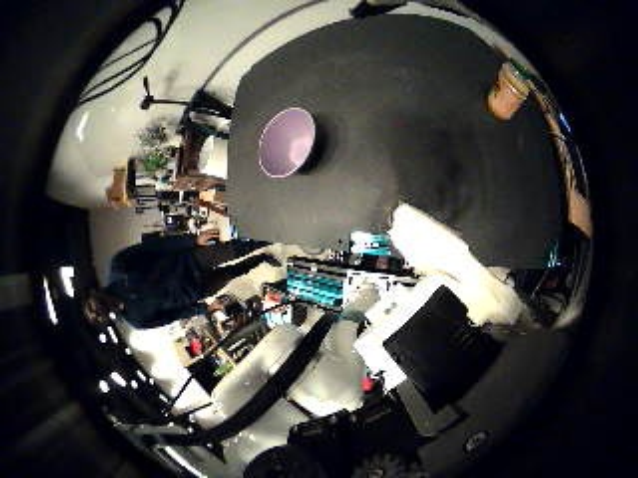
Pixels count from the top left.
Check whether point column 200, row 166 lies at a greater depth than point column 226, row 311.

No.

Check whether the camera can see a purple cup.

Yes.

